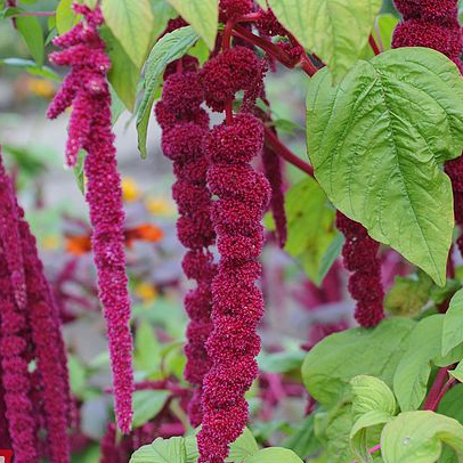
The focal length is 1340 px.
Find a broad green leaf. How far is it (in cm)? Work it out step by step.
Position in the image: (155, 74)
Edges: (139, 151), (180, 27)
Span in pixels = sqrt((180 - 139)^2 + (151 - 27)^2) = 131 px
True span ≈ 10.5 cm
Depth = focal length * true span / span in pixels = 1340 * 10.5 / 131 = 107.4 cm
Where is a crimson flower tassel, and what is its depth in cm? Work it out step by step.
Position in the image: (191, 214)
Edges: (180, 74), (197, 423)
Span in pixels = sqrt((197 - 180)^2 + (423 - 74)^2) = 349 px
True span ≈ 28.8 cm
Depth = focal length * true span / span in pixels = 1340 * 28.8 / 349 = 110.6 cm
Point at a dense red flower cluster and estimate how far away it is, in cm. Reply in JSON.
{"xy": [11, 330], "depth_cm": 122.6}
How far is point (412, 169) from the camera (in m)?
1.065
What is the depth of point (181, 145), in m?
1.089
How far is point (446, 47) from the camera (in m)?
1.108
